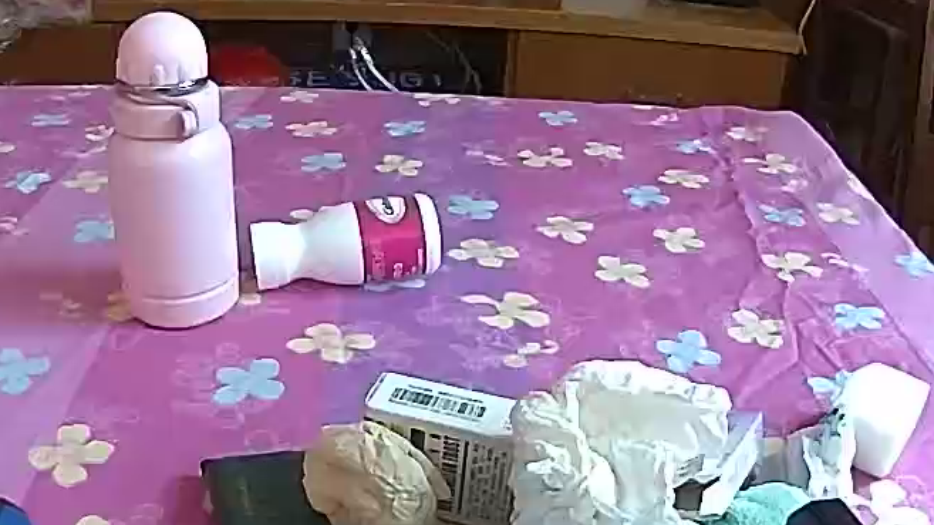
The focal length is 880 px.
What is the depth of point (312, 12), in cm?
147.5
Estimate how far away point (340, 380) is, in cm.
44.0
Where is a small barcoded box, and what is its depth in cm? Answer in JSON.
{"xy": [445, 423], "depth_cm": 33.4}
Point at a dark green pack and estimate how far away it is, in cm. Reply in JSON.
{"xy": [260, 508], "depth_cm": 32.5}
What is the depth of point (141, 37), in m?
0.415
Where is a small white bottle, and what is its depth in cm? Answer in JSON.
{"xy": [353, 241], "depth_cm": 49.9}
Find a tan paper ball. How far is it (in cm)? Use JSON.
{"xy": [368, 481], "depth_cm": 30.4}
